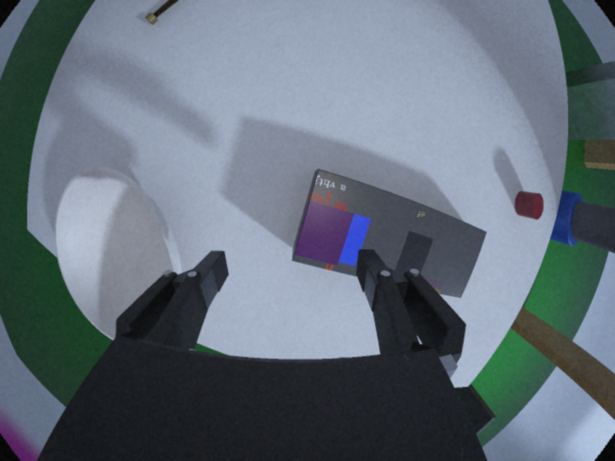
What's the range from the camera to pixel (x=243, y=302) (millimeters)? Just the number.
200
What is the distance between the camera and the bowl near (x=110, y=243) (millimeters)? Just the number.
178
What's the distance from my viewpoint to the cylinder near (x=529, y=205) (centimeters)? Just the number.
16.9
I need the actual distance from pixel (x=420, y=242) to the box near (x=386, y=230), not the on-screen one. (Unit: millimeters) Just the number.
32
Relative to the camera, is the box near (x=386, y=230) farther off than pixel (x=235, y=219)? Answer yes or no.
no
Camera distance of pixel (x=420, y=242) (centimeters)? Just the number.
16.1
